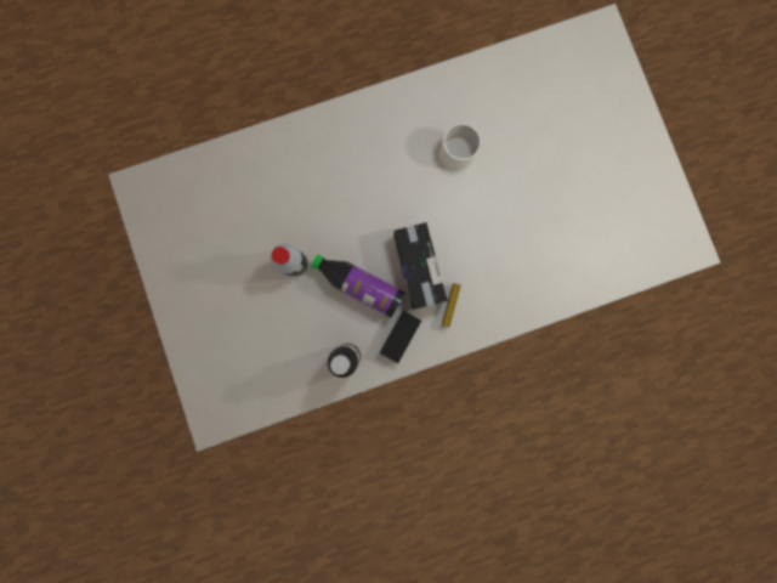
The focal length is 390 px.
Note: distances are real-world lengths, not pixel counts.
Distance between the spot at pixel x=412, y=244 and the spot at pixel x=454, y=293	13.0 centimeters
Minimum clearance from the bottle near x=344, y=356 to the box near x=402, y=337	3.7 centimeters
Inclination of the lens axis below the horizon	87°
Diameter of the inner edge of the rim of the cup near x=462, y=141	6.7 centimeters
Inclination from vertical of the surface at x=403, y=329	90°
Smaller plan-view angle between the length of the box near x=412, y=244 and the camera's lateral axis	76°
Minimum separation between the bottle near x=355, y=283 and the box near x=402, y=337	1.2 centimeters
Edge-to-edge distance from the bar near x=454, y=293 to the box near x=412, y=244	0.9 centimeters
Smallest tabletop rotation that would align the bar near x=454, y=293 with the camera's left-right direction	74°
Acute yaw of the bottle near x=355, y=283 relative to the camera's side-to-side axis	28°
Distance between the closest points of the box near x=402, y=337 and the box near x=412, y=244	1.0 centimeters
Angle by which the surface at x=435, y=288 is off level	0°
